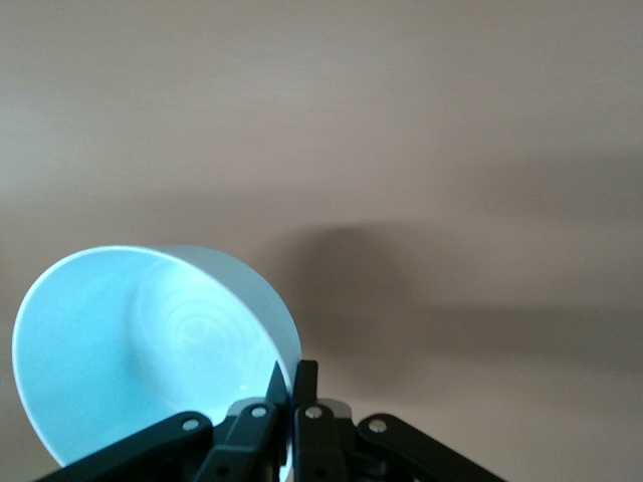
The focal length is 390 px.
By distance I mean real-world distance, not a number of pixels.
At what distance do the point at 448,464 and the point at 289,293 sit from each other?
0.17m

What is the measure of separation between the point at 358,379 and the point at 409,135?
0.516ft

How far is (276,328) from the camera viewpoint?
0.14m

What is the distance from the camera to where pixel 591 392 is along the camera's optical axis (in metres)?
0.21

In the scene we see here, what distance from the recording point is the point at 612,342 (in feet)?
0.65

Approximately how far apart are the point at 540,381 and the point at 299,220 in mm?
164

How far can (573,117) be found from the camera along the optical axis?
0.18 meters

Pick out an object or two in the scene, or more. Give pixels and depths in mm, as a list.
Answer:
- blue bowl (141,342): 187 mm

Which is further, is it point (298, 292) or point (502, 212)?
point (298, 292)

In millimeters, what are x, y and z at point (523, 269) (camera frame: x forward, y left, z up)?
(202, -104, -14)

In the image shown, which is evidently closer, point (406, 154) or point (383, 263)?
point (406, 154)

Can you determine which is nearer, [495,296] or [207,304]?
[207,304]

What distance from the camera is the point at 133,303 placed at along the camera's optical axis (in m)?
0.18

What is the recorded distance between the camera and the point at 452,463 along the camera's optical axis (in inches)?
3.72

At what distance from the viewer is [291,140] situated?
0.23m

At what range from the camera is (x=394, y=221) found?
21.8 centimetres

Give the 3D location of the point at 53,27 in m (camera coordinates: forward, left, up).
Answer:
(0.258, 0.181, 0.144)

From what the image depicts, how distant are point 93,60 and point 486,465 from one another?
364 mm
